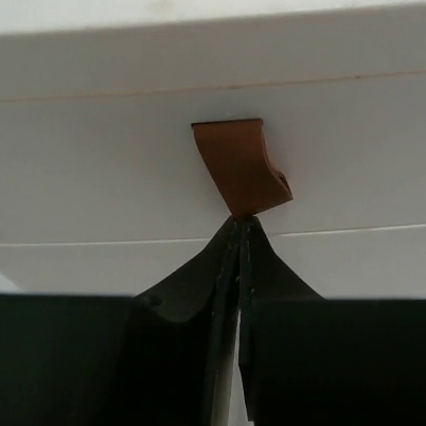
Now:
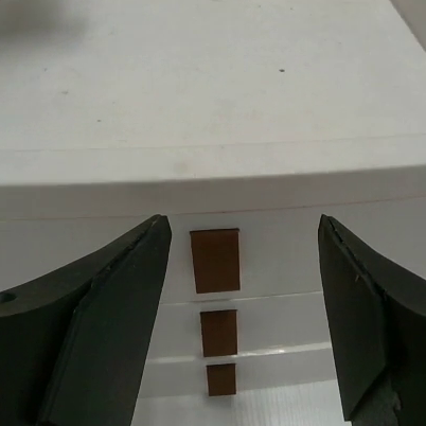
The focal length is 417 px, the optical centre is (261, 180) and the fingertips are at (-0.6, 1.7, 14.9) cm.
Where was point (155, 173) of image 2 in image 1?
[122, 15]
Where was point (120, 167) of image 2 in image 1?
[73, 10]
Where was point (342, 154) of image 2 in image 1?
out of view
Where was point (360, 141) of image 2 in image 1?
out of view
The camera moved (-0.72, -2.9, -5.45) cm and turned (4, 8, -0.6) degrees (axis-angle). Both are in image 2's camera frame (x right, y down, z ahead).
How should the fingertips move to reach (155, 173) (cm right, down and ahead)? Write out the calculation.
Same point in image 1: (122, 15)
Lens distortion: small
Corrected for the turn = (122, 15) rotated by (-4, -8, 0.6) degrees = (60, 38)
Parallax in y = 38 - 173 = -135 px
Pixels from centre = 38 - 180 = -142 px
Depth = (focal length * move down - pixels from centre * move ahead) / parallax = (417 * (-2.9) - (-142) * (-5.45)) / (-135) = (-1209.3 - 773.9) / (-135) = -1983.2 / (-135) = 14.7 cm
Right of the camera = (x - centre x) * depth / focal length = (155 - 261) * 14.7 / 417 = -3.7 cm
Down from the camera = (y - centre y) * depth / focal length = (173 - 180) * 14.7 / 417 = -0.2 cm
Offset = (right, down, depth) - fingertips = (-3.7, -0.2, 14.7) - (-0.6, 1.7, 14.9) = (-3.1, -1.9, -0.2) cm
Between the fingers? maybe
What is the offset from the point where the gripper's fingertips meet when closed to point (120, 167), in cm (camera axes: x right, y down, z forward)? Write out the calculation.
Same point in image 1: (73, 10)
Lens distortion: small
Corrected for the turn = (73, 10) rotated by (-4, -8, 0.6) degrees = (6, 29)
Parallax in y = 29 - 167 = -138 px
Pixels from centre = 29 - 180 = -151 px
Depth = (focal length * move down - pixels from centre * move ahead) / parallax = (417 * (-2.9) - (-151) * (-5.45)) / (-138) = (-1209.3 - 822.95) / (-138) = -2032.25 / (-138) = 14.7 cm
Right of the camera = (x - centre x) * depth / focal length = (120 - 261) * 14.7 / 417 = -5.0 cm
Down from the camera = (y - centre y) * depth / focal length = (167 - 180) * 14.7 / 417 = -0.5 cm
Offset = (right, down, depth) - fingertips = (-5.0, -0.5, 14.7) - (-0.6, 1.7, 14.9) = (-4.4, -2.2, -0.2) cm
Between the fingers? maybe
